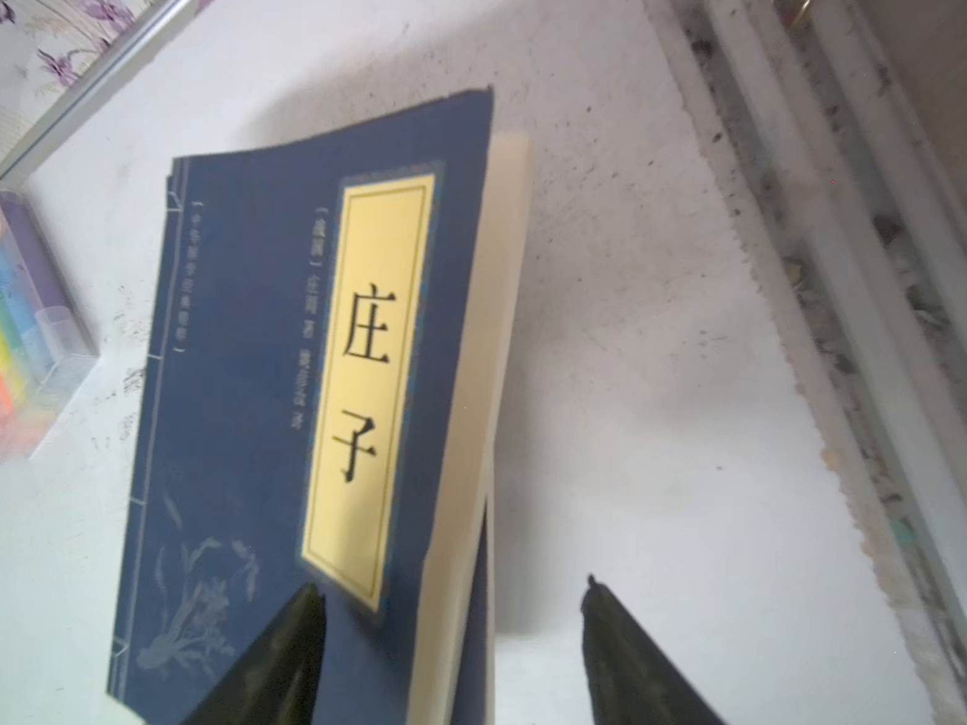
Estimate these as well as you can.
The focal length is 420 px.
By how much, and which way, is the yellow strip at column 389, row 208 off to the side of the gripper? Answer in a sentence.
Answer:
The side offset from the fingertips to the yellow strip at column 389, row 208 works out to 0.012 metres left.
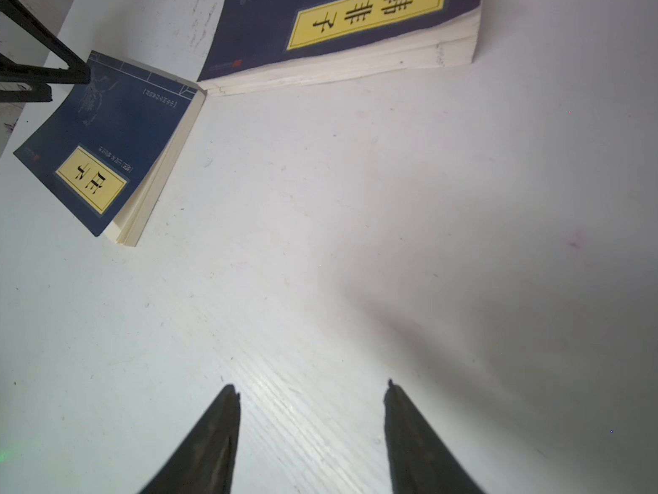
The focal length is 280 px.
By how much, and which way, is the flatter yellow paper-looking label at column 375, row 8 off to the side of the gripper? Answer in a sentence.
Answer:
The side offset from the fingertips to the flatter yellow paper-looking label at column 375, row 8 works out to 0.040 metres right.
